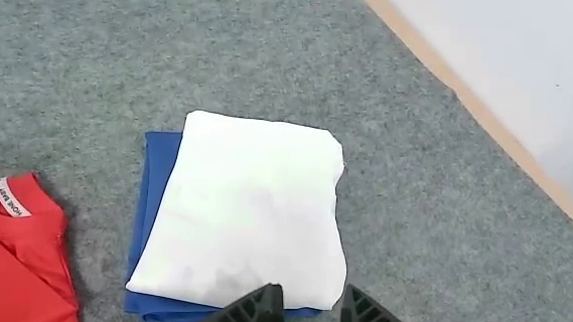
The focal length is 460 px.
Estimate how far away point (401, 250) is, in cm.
36.0
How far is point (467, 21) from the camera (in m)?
0.408
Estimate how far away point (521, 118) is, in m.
0.420
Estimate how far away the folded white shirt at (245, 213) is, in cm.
31.0
